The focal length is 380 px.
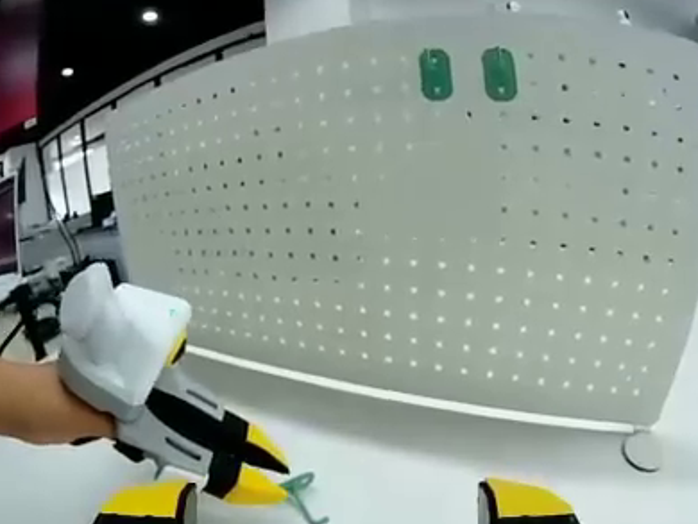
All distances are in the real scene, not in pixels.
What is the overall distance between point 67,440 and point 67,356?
0.233 feet

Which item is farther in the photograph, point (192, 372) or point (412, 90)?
point (192, 372)

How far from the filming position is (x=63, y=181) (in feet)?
16.775

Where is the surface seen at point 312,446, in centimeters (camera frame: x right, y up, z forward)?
(-3.4, -17.0, 31.9)

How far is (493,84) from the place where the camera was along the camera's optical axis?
0.853 feet

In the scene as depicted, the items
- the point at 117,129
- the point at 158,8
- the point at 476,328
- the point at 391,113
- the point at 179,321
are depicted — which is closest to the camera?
the point at 179,321

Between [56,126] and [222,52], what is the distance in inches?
149.48

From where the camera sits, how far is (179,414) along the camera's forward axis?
0.746 feet

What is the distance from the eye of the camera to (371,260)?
349 millimetres

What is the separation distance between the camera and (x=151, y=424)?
0.192 metres

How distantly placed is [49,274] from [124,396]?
4902mm

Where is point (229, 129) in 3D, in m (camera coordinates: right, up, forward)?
(-0.123, 0.143, 0.371)

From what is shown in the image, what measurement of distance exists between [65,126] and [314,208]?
6.887 m

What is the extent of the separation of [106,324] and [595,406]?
0.399m

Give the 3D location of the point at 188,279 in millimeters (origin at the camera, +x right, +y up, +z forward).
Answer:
(-209, -20, 464)

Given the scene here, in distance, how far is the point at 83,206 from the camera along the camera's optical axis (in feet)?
16.582

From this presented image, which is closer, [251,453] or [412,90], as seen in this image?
[251,453]

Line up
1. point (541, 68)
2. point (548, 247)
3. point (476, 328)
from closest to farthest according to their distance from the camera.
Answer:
point (541, 68)
point (548, 247)
point (476, 328)

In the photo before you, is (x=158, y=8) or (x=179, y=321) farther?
(x=158, y=8)

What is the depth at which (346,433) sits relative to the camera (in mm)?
334

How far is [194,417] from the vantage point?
232 millimetres

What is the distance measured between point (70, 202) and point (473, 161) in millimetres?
6910

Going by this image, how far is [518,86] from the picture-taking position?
0.827ft
